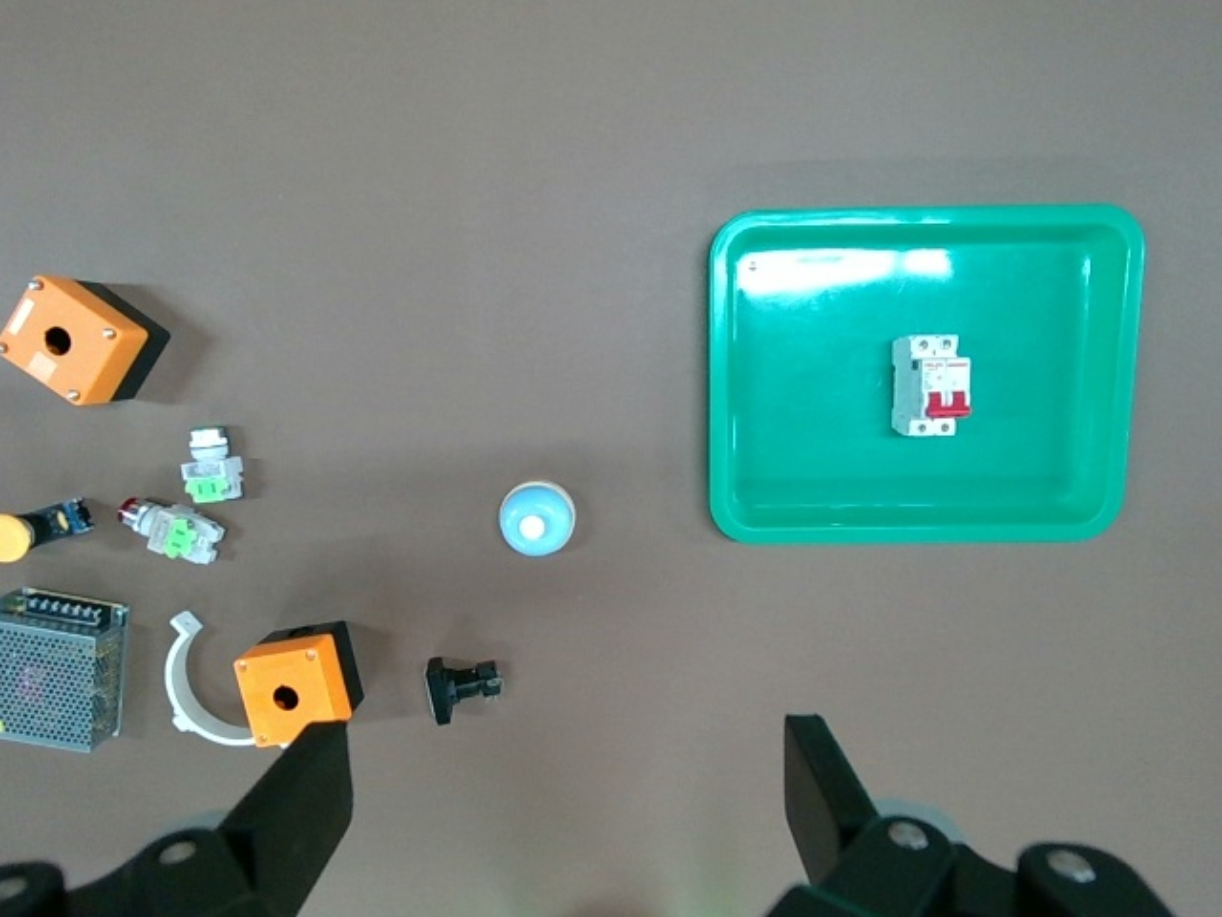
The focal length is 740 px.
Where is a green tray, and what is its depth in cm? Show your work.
Location: (1037, 285)
Edges: (711, 373), (1133, 373)
Apparent size = 1133 - 711 = 422 px
Physical size ≈ 33.2 cm
Distance = focal length × physical size / apparent size = 740 × 33.2 / 422 = 58.2 cm
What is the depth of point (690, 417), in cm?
62.1
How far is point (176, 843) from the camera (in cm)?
10.4
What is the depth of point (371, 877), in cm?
70.2
